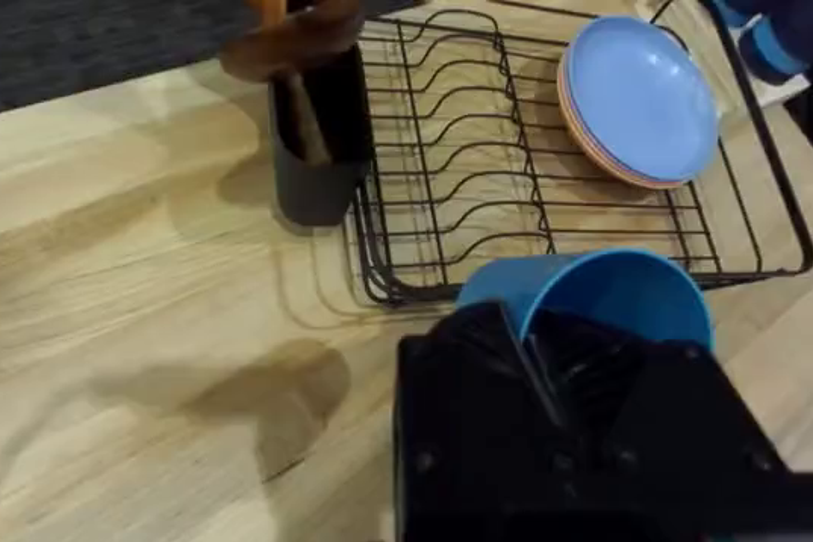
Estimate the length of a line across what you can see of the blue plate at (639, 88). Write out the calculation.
Physical size ~ 17.7 cm
Edges: (578, 34), (707, 162)
Size in pixels = sqrt((707 - 578)**2 + (162 - 34)**2) = 182 px
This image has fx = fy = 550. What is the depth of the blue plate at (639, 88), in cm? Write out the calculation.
Distance = focal length * physical size / size in pixels = 550 * 17.7 / 182 = 53.5 cm
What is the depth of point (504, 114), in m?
0.543
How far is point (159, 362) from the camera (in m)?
0.370
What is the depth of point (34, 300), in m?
0.360
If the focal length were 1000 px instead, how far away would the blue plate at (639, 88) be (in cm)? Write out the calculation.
Distance = focal length * physical size / size in pixels = 1000 * 17.7 / 182 = 97.3 cm
